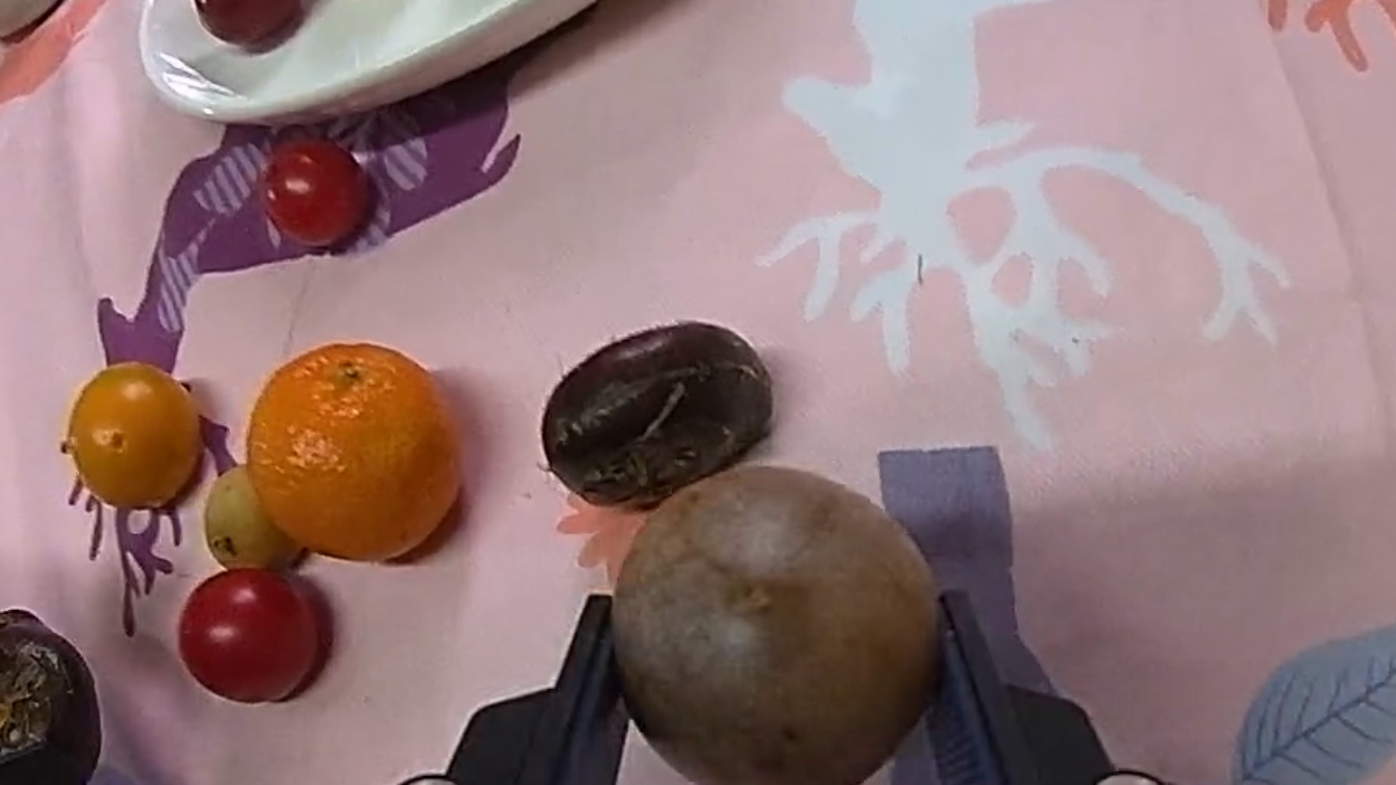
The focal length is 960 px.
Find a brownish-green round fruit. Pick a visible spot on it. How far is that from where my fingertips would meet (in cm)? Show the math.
Where the fingertips would meet: at (792, 644), depth ≈ 12.9 cm
Brownish-green round fruit: at (774, 610), depth ≈ 10.2 cm
Ahead = object depth - fingertip depth = 10.2 - 12.9 = -2.7 cm
Right of the fingertips ≈ -0.2 cm
Down from the fingertips ≈ -1.1 cm
Straight-line distance = sqrt(ahead^2 + right^2 + down^2) = sqrt((-2.7)^2 + (-0.2)^2 + (-1.1)^2) = 2.9 cm
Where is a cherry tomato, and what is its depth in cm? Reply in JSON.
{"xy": [248, 630], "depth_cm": 17.5}
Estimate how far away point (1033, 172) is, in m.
0.200
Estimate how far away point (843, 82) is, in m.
0.224
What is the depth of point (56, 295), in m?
0.270
